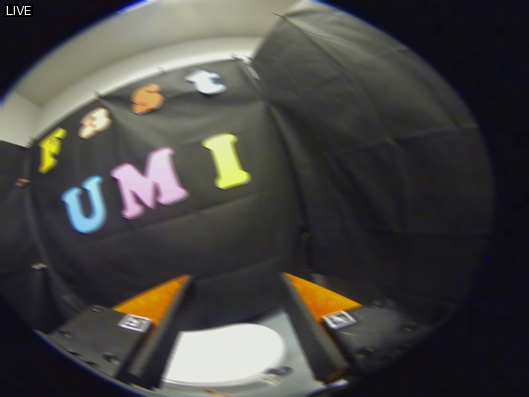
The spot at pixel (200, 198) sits 32.0 inches from the camera.
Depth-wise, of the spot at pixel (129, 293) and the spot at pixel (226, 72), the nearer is the spot at pixel (129, 293).
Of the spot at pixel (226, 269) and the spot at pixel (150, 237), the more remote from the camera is the spot at pixel (226, 269).
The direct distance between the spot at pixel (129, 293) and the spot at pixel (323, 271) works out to 46.1 inches.
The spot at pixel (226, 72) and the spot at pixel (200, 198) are 39.4 inches apart.
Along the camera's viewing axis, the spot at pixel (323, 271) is 35.7 inches out.
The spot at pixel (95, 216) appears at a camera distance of 24.5 inches.
